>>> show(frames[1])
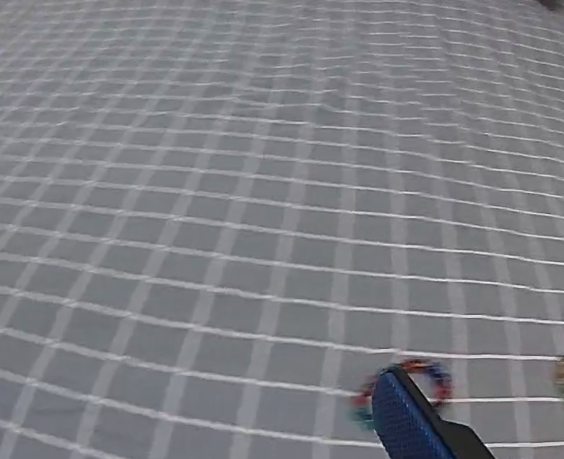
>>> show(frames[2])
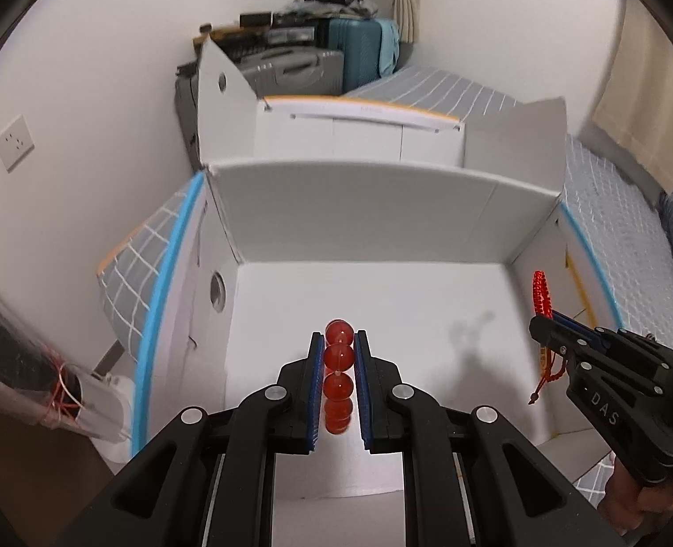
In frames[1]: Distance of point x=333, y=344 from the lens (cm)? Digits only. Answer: 33.1
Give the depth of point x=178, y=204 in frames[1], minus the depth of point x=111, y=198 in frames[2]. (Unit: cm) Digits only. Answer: -7.4
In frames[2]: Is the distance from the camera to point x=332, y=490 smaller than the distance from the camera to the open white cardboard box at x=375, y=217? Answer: yes
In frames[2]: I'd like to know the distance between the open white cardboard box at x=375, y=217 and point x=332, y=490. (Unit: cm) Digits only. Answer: 22.8
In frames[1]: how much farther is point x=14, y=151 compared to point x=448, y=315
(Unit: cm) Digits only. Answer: 12.3
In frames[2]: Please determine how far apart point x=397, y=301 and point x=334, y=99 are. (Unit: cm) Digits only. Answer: 31.7
